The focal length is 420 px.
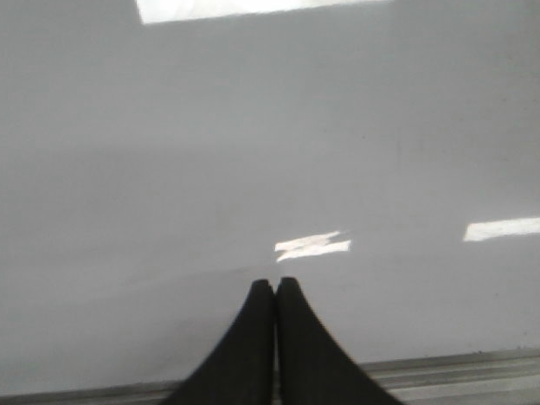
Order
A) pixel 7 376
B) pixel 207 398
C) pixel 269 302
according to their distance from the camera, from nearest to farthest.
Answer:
pixel 207 398 → pixel 269 302 → pixel 7 376

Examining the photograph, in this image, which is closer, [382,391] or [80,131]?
[382,391]

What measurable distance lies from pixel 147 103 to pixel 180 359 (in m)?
0.099

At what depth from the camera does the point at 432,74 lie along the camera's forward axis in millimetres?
174

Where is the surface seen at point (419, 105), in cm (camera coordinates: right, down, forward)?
(6.1, -4.0, 17.3)

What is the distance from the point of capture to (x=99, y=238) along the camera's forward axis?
6.44 inches

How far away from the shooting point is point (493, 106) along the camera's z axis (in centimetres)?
17.6

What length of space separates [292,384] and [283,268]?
0.101 m

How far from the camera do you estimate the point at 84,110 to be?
164 mm

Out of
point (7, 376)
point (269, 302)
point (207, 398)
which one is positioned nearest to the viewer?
point (207, 398)

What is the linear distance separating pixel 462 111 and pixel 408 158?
3.1 centimetres

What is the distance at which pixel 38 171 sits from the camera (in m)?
0.162

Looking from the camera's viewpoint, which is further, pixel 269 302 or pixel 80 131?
pixel 80 131

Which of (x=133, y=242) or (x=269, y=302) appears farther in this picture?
(x=133, y=242)

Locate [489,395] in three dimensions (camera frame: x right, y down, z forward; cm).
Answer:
(7.6, 6.6, 14.8)

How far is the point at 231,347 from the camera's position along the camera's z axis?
81mm

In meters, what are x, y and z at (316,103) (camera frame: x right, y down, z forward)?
(0.019, -0.040, 0.170)

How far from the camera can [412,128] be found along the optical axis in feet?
0.568

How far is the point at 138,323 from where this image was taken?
0.526 ft

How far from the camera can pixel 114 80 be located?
0.540ft

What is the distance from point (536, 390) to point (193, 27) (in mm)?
183

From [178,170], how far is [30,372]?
0.091 meters

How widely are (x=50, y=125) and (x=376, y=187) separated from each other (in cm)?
12.9
